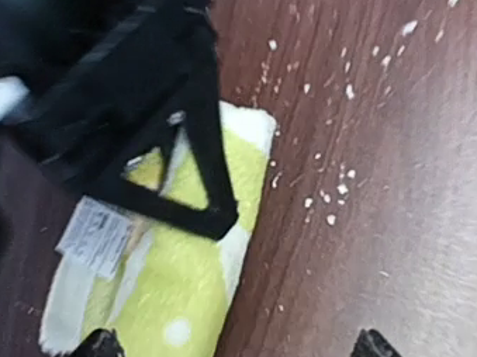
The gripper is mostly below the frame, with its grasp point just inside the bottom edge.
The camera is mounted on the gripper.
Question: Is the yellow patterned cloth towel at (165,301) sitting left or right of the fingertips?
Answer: left

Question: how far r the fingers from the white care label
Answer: 13.5cm

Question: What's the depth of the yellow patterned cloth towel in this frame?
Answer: 17.4cm

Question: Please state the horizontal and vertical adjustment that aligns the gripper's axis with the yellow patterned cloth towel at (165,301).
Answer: 2.7cm to the left and 5.3cm down

